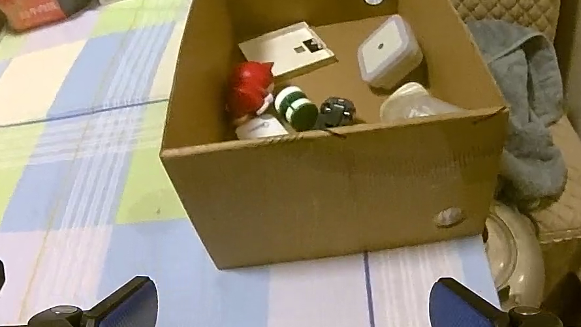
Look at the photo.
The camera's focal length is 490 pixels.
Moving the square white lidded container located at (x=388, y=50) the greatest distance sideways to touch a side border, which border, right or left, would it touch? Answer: Left
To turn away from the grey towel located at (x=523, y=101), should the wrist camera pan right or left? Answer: Left
